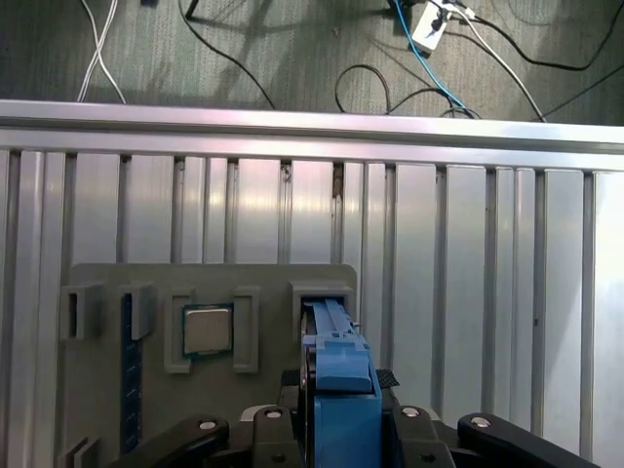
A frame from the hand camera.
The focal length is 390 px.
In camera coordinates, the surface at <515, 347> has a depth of 300 mm.
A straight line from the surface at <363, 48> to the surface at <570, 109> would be 679 mm long.
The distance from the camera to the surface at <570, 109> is 1197 mm.
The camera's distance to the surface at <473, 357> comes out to 297 mm.
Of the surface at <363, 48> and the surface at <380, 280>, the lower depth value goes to the surface at <380, 280>.
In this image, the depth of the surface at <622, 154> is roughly 307 mm.
